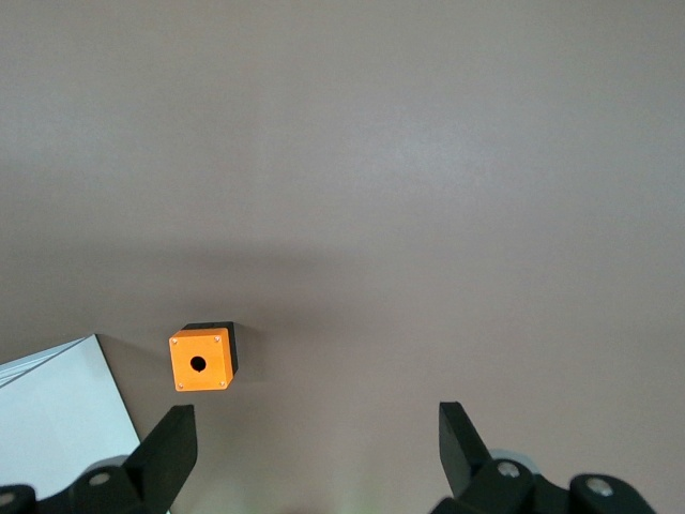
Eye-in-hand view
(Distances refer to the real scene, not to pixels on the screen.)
Input: Can you measure pixel (511,165) to pixel (519,480)?
Output: 546 mm
Input: How far is pixel (390,190) away from pixel (337,354)?
Output: 256 mm
Input: What distance is there between pixel (421,94) and pixel (470,418)?
Output: 485 mm
Input: distance from camera to pixel (511,165)?
Output: 577 mm
Input: Does pixel (337,354) appear closer to the camera than pixel (587,477) in this picture?
Output: no
Input: Checking: how far is pixel (470,418) from my camera right now?
Output: 638 mm
Input: Need depth of pixel (519,480) from the camera.
Output: 99 mm
